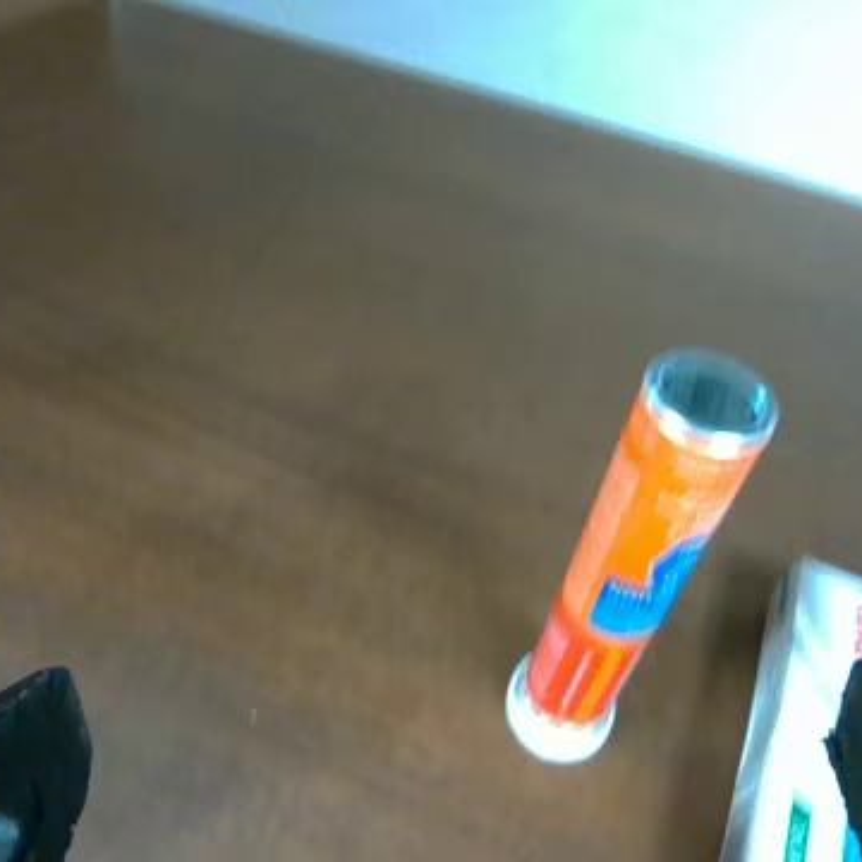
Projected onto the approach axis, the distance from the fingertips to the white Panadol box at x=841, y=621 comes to 13.5cm.
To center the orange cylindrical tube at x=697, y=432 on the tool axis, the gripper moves 4.5cm to the right and 0.6cm up.
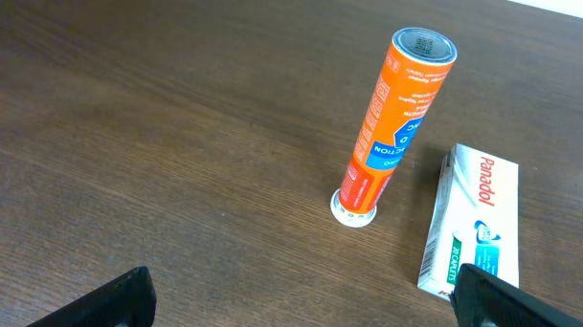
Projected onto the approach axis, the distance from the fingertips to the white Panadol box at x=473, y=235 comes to 9.5cm.
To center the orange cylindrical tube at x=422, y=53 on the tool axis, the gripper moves 4.9cm to the right and 6.0cm up.
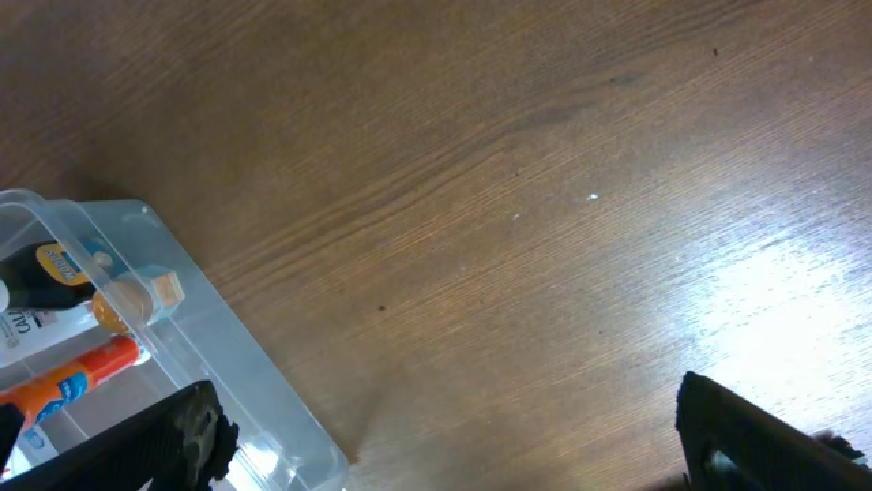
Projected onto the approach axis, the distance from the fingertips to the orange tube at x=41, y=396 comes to 13.9cm.
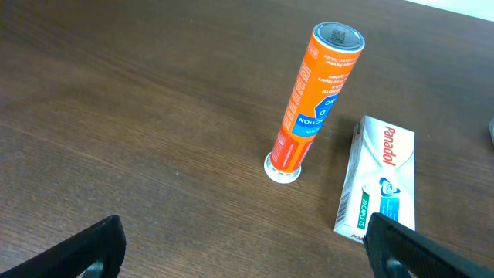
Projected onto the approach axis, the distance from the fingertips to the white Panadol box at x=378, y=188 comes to 9.7cm.
